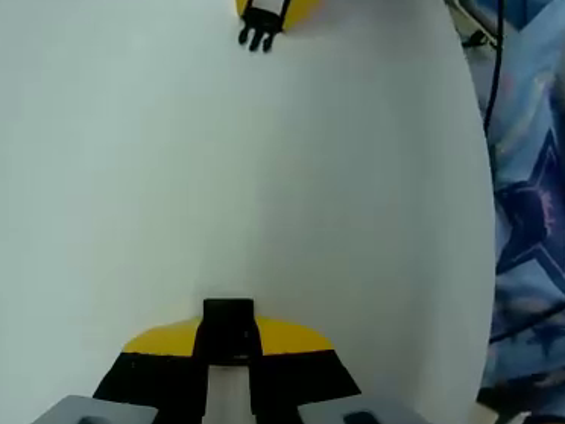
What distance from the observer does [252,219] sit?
5.58 inches

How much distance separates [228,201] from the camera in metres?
0.141

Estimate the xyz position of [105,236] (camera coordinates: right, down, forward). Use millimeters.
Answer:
(-74, 12, 122)

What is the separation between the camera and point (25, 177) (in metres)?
0.114

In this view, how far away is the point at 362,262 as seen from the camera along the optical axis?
0.499 feet

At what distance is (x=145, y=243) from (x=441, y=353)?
16.7 cm

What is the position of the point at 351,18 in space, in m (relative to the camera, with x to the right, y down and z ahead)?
(0.055, -0.131, 0.194)

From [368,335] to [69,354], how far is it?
0.135 meters

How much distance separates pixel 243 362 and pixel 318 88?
141 millimetres

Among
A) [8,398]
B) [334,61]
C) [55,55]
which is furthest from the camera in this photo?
[334,61]

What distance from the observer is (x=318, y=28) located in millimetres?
182

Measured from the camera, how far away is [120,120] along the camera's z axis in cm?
13.4

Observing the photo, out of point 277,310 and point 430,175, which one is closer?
point 277,310

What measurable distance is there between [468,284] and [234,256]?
141 millimetres

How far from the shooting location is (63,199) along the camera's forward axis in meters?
0.119

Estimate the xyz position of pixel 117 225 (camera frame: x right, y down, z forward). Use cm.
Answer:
(-6.9, 0.7, 12.4)

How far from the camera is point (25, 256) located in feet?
0.354

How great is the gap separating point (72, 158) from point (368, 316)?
159 mm

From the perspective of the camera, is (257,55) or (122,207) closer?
(122,207)

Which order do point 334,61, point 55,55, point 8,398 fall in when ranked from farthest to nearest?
1. point 334,61
2. point 55,55
3. point 8,398

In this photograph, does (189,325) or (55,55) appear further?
(55,55)

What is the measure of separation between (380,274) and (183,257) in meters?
0.094

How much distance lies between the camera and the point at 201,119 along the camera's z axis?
0.478ft
